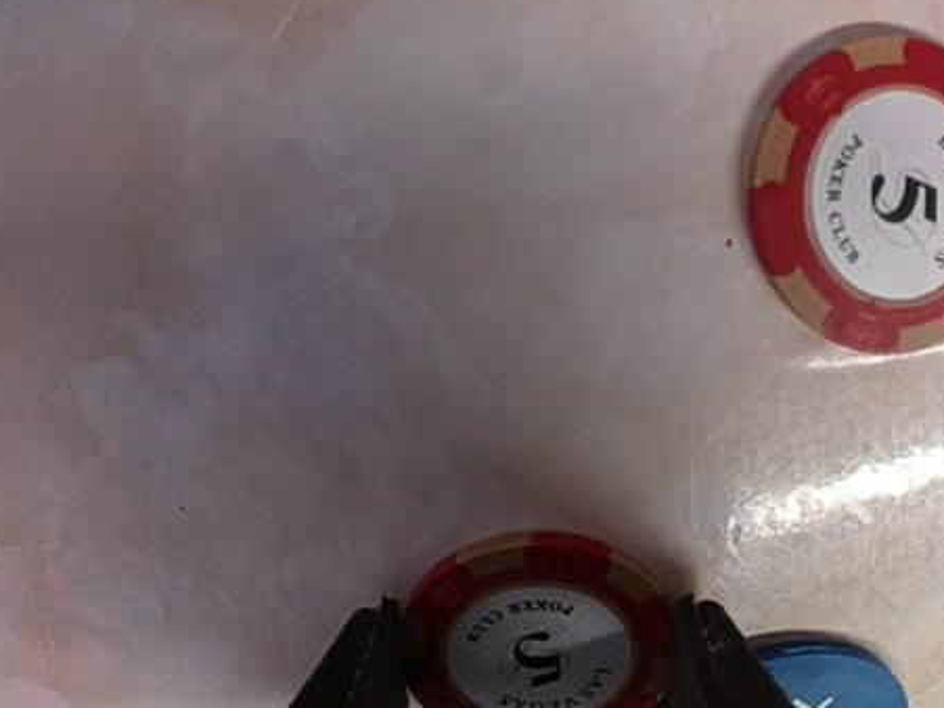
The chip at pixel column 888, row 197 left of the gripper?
No.
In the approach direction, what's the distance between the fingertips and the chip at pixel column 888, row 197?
Close to 0.016 metres.
